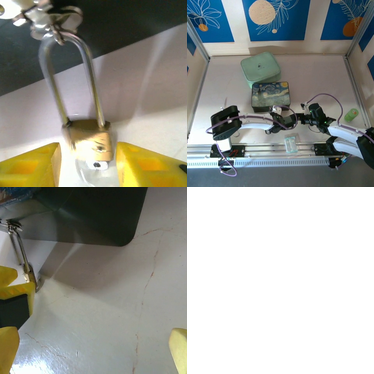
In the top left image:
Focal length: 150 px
Prompt: Sideways, where's the key at (96, 166) compared to the fingertips, in centimeters?
Response: 0.6 cm to the right

Prompt: Determine how far the end effector tips are from the padlock at (88, 137). (in centimeters)
Response: approximately 1.2 cm

Prompt: In the wrist image, what vertical offset does the key at (96, 166) have from the end effector's pointing axis, in centimeters?
Response: 1.8 cm down

